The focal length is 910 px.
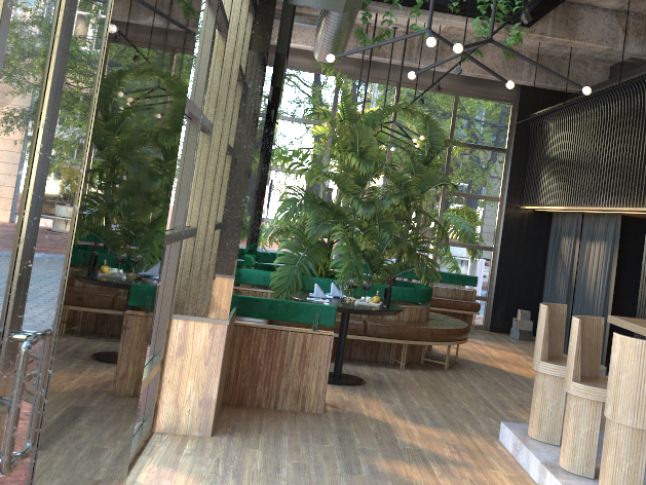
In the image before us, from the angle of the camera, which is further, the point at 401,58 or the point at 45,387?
the point at 401,58

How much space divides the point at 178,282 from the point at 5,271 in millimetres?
4994

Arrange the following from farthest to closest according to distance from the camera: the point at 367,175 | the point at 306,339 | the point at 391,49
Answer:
the point at 391,49
the point at 367,175
the point at 306,339

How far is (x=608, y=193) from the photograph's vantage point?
1047 centimetres

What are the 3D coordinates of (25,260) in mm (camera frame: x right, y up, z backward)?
(-432, -22, -1433)

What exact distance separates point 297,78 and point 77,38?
13.3 m

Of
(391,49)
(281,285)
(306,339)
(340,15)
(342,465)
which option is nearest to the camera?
(342,465)

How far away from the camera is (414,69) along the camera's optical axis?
14.5 metres

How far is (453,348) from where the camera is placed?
39.7 feet

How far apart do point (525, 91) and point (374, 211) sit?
5358mm

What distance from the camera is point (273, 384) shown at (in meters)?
7.45

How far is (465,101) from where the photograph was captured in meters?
14.6

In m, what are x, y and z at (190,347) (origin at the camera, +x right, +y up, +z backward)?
(-0.87, -0.69, -6.41)

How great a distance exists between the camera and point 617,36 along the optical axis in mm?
10434

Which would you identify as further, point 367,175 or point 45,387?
point 367,175

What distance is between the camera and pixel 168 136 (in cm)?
223

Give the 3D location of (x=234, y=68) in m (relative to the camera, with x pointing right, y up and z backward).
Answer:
(-0.61, 1.20, -6.34)

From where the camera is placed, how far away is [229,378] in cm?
744

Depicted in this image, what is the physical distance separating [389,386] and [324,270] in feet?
6.64

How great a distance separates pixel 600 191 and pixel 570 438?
18.2 ft

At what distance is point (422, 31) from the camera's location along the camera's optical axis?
5.90 m

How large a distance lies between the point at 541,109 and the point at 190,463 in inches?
406

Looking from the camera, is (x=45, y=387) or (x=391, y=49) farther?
(x=391, y=49)
